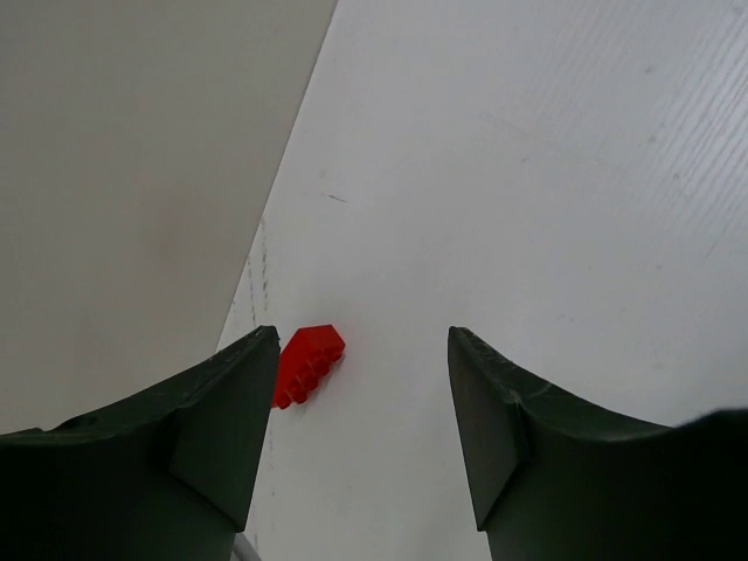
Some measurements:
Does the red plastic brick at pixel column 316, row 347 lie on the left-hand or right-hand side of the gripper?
left
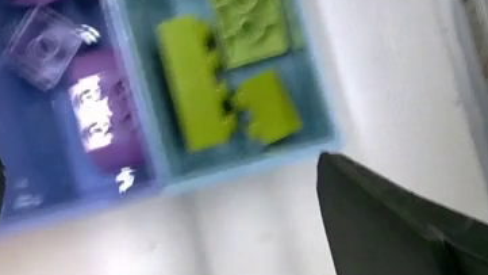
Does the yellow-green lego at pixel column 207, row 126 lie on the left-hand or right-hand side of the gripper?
right
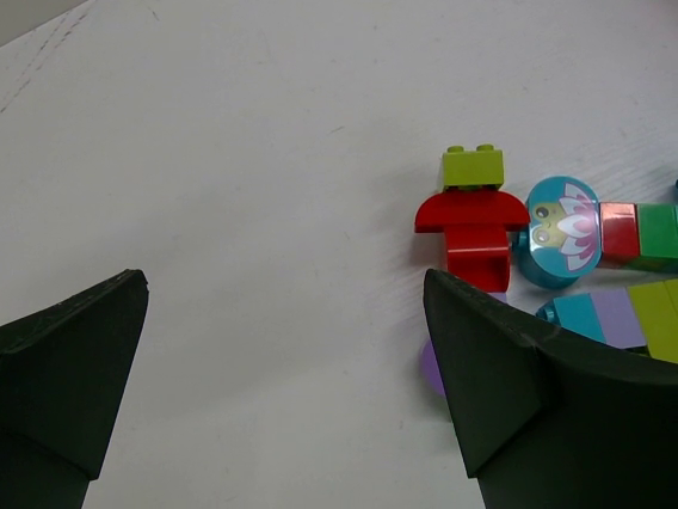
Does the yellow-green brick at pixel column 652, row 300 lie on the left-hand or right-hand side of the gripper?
right
